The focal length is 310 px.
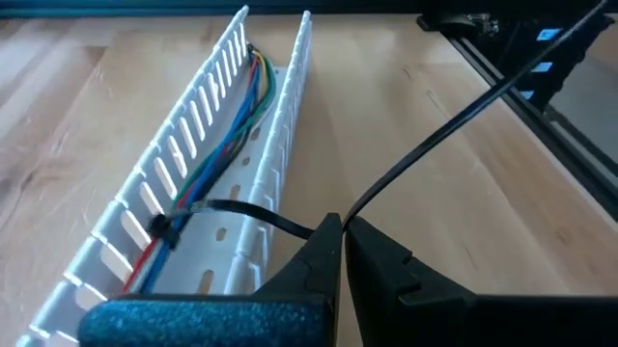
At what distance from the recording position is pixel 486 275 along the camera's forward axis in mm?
148

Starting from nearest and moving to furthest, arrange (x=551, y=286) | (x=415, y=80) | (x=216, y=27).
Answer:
(x=551, y=286) < (x=415, y=80) < (x=216, y=27)

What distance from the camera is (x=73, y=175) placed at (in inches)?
6.96

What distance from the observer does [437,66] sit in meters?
0.279

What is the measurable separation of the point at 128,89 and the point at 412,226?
22.4 cm

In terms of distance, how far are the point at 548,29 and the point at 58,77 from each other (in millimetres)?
516

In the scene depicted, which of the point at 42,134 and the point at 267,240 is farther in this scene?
the point at 42,134

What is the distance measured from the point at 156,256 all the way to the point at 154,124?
103 mm

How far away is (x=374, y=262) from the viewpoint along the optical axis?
0.231 feet

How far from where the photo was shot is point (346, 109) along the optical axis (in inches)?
9.07

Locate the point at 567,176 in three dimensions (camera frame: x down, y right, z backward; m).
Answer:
(0.001, 0.159, -0.192)

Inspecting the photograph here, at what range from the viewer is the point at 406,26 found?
0.335 m

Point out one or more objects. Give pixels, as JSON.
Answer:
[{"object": "black ziptie", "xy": [235, 206]}, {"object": "cables", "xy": [233, 138]}, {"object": "slotted white channel", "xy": [243, 189]}]

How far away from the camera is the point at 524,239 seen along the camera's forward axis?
16.2cm

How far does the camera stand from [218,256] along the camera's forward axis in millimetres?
148

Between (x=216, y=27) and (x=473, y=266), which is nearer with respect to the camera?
(x=473, y=266)

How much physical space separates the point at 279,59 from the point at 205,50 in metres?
0.068

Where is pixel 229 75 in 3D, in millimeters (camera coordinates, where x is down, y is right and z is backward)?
(-71, -58, -222)
